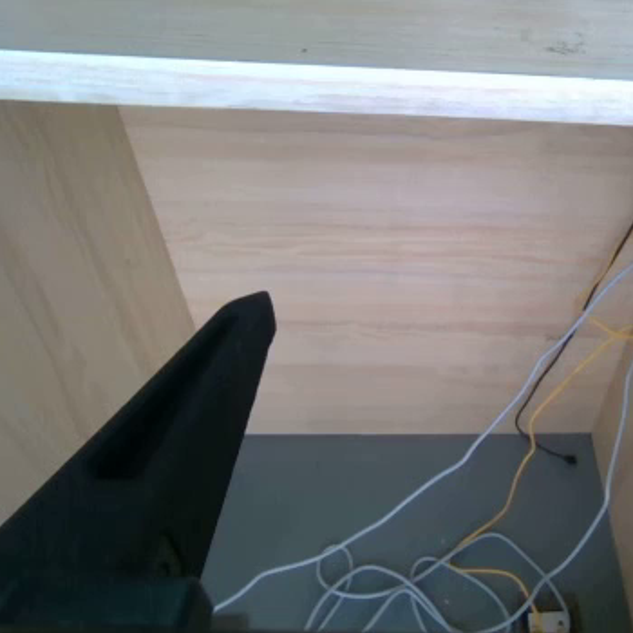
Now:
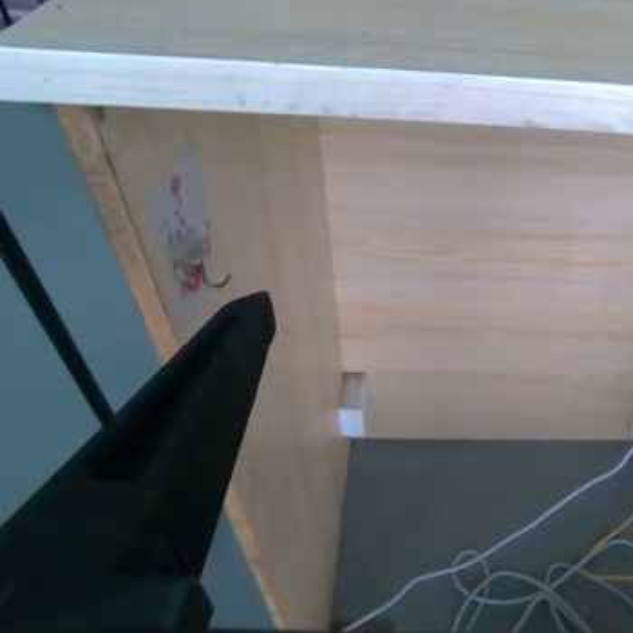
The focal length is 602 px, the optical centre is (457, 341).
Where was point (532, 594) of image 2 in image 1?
[393, 588]
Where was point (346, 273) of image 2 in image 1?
[187, 264]
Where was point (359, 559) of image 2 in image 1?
[225, 547]
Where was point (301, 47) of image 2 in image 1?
out of view
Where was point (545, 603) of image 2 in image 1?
[405, 597]
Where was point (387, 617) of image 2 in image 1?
[242, 610]
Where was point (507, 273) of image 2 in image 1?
[348, 264]
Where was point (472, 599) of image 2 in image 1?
[332, 593]
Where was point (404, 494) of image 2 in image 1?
[280, 484]
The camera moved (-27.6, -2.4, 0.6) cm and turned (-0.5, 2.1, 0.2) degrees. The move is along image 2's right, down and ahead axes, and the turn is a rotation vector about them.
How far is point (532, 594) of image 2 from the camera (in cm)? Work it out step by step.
Same point in image 1: (393, 588)
Lens distortion: small
With the camera's turn undone = (393, 588) rotated by (0.5, -2.1, -0.2) degrees = (372, 583)
Parallax in x = 372 - 532 = -160 px
Pixels from centre = 372 - 457 = -85 px
Depth = (focal length * move right - pixels from centre * move ahead) / parallax = (602 * (-27.6) - (-85) * 0.6) / (-160) = (-16615.2 - (-51)) / (-160) = -16564.2 / (-160) = 103.5 cm
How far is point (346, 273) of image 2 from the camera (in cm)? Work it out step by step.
Same point in image 1: (187, 264)
Lens distortion: small
With the camera's turn undone = (187, 264) rotated by (0.5, -2.1, -0.2) degrees = (159, 258)
Parallax in x = 159 - 346 = -187 px
Pixels from centre = 159 - 457 = -298 px
Depth = (focal length * move right - pixels from centre * move ahead) / parallax = (602 * (-27.6) - (-298) * 0.6) / (-187) = (-16615.2 - (-178.8)) / (-187) = -16436.4 / (-187) = 87.9 cm
